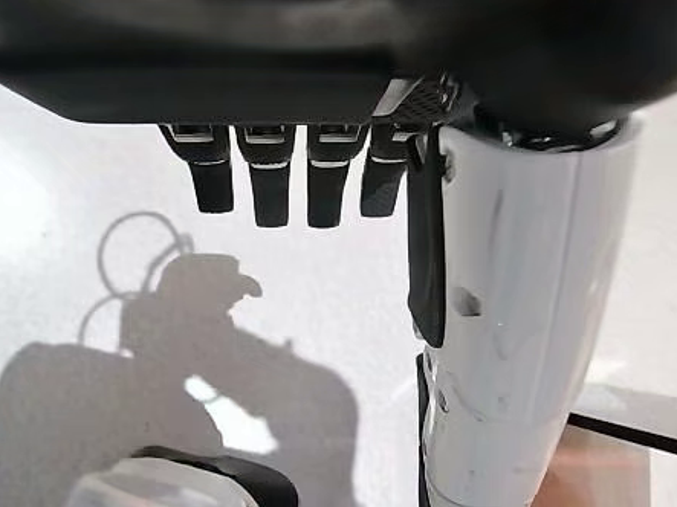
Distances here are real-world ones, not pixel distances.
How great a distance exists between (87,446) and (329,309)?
0.312 metres

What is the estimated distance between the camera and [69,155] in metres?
0.579

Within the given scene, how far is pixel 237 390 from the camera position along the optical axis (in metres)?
0.567

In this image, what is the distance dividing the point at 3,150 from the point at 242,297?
32.6cm

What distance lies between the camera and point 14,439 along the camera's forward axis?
1.553 feet

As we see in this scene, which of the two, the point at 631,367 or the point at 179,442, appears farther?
the point at 631,367

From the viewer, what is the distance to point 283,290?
624 mm

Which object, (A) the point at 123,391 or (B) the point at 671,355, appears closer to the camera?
(A) the point at 123,391

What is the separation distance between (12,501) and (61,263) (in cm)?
24.3

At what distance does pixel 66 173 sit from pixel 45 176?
0.023 meters

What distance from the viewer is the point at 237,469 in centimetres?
54.0

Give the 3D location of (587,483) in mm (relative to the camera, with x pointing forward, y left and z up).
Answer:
(686, -331, -307)

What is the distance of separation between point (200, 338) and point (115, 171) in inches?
9.11

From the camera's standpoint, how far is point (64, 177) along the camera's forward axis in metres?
0.570

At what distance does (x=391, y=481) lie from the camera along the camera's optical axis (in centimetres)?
60.0

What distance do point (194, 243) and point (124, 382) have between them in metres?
0.180

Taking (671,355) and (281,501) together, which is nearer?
(281,501)

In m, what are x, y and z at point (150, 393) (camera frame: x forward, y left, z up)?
(0.532, 0.207, -0.154)

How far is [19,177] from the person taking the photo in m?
0.550

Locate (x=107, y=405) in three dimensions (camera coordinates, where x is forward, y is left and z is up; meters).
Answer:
(0.514, 0.246, -0.162)

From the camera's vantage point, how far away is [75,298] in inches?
21.00
